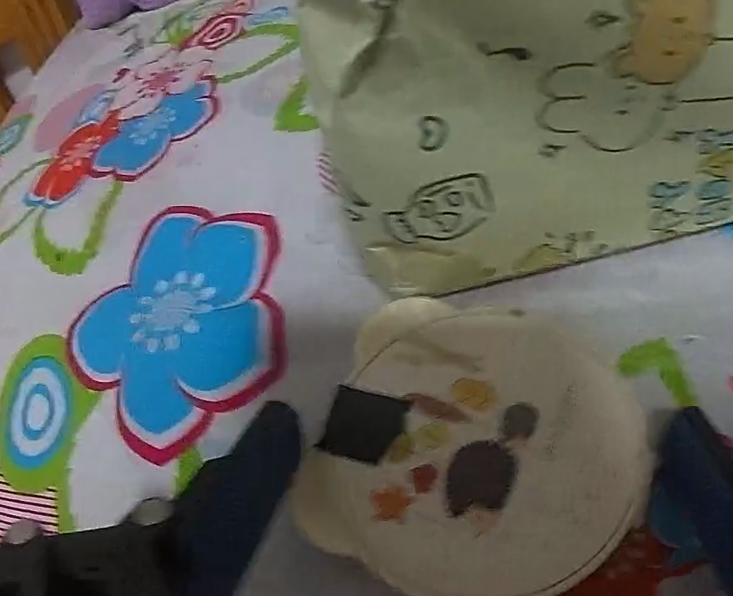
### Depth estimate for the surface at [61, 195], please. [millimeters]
222 millimeters

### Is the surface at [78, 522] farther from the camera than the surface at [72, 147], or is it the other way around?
the surface at [72, 147]

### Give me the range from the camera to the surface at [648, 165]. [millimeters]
102 millimeters

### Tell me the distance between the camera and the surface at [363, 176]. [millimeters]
99 millimeters

